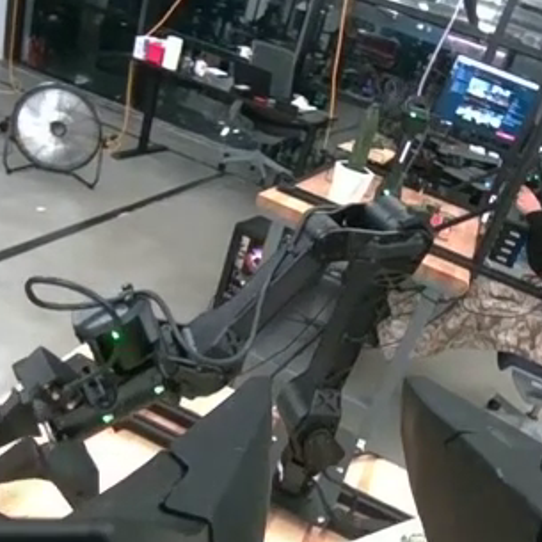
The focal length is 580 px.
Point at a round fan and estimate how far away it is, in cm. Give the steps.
Position in the image: (54, 125)
Endpoints: (45, 169), (73, 89)
Span in pixels = sqrt((73 - 45)^2 + (169 - 89)^2) = 85 px
True span ≈ 57.0 cm
Depth = focal length * true span / span in pixels = 580 * 57.0 / 85 = 388.9 cm
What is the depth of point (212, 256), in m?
3.632
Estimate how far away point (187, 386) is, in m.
0.601
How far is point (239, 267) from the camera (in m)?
2.753
